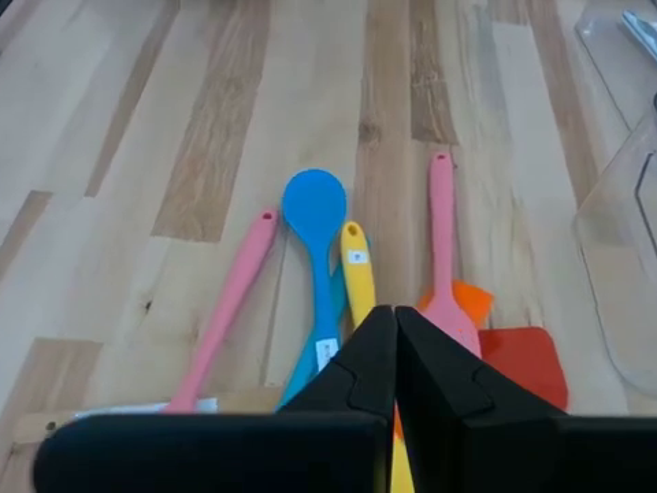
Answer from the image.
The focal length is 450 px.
Prompt: If you measured from the camera, how much farther would the spot at pixel (344,254) be than the spot at pixel (550,460)? Roughly is fine.
Response: 240 mm.

Prompt: What's the 3D distance the spot at pixel (463,232) to the spot at pixel (423,270)? Roughly is fine.
Response: 47 mm.

Prompt: which of the spot at pixel (182,162) and the spot at pixel (197,330) does the camera see from farther away
Response: The spot at pixel (182,162).

Prompt: The spot at pixel (423,270) — depth? Roughly is fine.
Response: 299 mm.

Prompt: Estimate depth: the spot at pixel (463,232). Roughly is fine.
Response: 317 mm.

